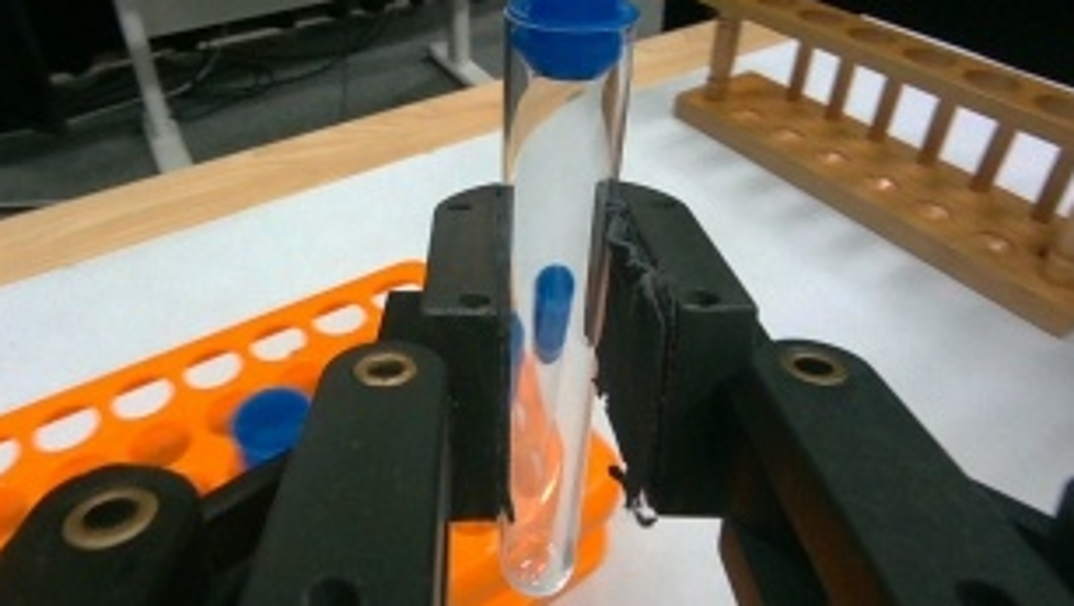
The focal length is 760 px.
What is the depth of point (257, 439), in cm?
14.1
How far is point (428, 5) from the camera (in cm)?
236.2
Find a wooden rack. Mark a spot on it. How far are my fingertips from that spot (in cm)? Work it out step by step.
Where the fingertips would meet: pixel (552, 269), depth: about 11.2 cm
Wooden rack: pixel (1037, 257), depth: about 33.9 cm
Forward = object depth - fingertip depth = 33.9 - 11.2 = 22.7 cm
Right of the fingertips: about 24.1 cm
Down from the fingertips: about 0.8 cm
Distance = sqrt(forward^2 + right^2 + down^2) = sqrt(22.7^2 + 24.1^2 + 0.8^2) = 33.1 cm
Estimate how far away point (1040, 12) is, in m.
0.97
